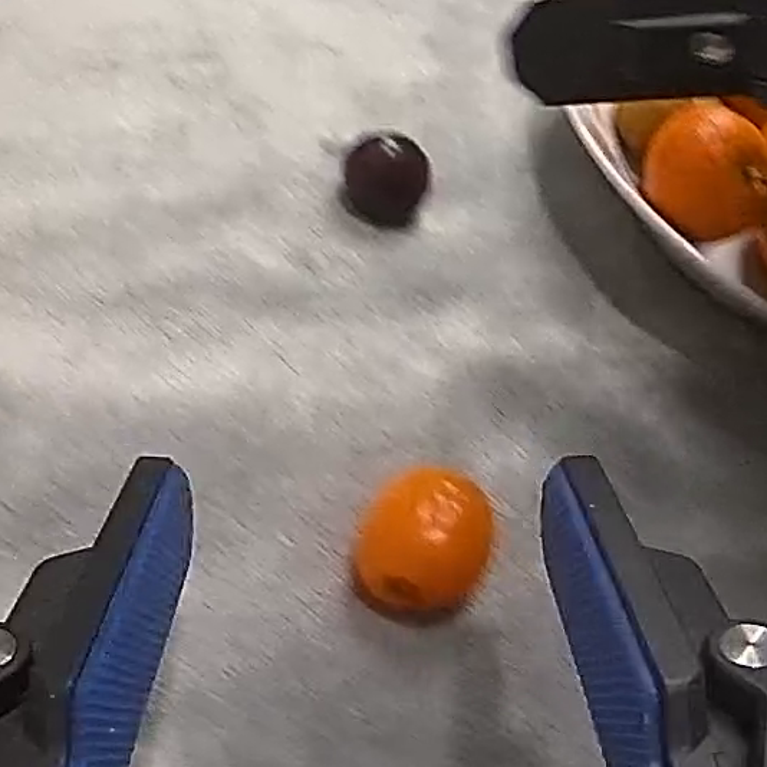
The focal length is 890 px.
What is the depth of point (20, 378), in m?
0.164
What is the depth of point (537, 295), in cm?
22.5
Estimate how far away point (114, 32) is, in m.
0.255
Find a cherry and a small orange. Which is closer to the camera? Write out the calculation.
Cherry: pixel (388, 177), depth ≈ 22.2 cm
Small orange: pixel (422, 540), depth ≈ 14.5 cm
Compare the depths: 14.5 < 22.2
Closer: small orange
